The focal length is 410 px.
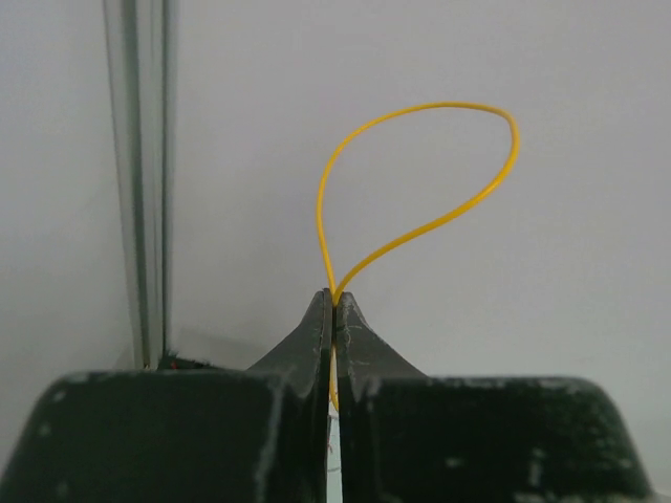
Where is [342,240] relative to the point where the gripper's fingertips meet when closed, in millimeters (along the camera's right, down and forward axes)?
(5, -30, 199)

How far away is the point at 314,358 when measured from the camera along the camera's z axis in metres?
0.088

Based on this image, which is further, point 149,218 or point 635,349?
point 635,349

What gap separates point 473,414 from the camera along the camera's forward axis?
0.107ft

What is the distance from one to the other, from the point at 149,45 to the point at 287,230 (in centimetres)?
16.4

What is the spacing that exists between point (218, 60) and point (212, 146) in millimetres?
64

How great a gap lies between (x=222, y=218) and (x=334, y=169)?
11.2cm

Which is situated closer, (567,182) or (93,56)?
(93,56)

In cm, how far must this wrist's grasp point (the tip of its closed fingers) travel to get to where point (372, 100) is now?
17.6

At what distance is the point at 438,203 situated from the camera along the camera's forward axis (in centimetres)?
31.4

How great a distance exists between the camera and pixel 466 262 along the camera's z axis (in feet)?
1.127

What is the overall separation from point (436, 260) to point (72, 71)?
0.930ft

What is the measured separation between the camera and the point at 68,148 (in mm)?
250

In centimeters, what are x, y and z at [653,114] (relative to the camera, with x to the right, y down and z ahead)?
(19.7, -8.8, 25.4)

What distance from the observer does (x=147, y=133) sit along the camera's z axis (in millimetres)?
297

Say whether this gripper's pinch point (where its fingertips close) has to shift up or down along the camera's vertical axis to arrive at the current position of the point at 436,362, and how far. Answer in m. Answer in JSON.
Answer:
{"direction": "down", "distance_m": 0.094}

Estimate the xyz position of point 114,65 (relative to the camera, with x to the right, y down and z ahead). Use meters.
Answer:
(-0.146, -0.123, 0.263)

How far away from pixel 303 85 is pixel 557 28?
0.513ft

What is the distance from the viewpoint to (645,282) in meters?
0.329

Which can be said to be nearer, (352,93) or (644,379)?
(352,93)

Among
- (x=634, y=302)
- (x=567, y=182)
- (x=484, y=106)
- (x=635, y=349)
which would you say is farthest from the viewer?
(x=635, y=349)

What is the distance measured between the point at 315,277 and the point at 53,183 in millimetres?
211

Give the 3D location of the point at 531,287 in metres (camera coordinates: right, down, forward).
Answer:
(0.164, 0.028, 0.349)

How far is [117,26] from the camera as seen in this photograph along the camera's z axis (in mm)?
250

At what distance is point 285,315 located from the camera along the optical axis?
41.6 centimetres

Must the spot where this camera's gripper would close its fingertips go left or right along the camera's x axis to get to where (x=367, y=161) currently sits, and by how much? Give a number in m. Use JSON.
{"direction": "right", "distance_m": 0.023}

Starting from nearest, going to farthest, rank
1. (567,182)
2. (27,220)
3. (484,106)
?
(27,220) < (484,106) < (567,182)
